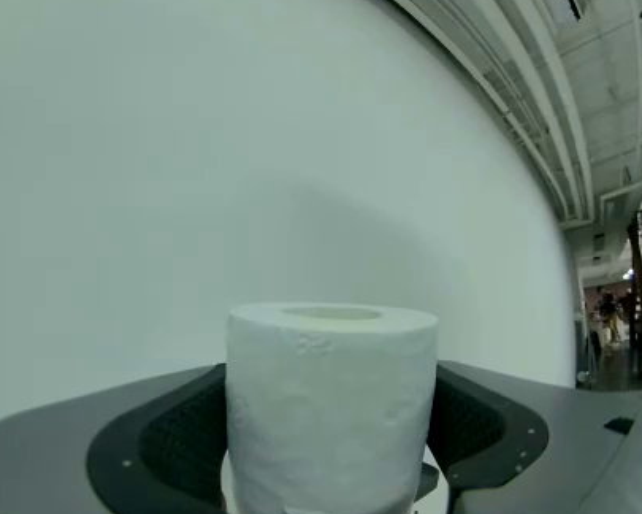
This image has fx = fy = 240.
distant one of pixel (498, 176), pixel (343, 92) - pixel (498, 176)
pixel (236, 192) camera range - 26.8 cm
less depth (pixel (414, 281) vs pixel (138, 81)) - pixel (138, 81)
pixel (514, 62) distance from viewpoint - 86.2 cm
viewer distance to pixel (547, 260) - 127.6 cm
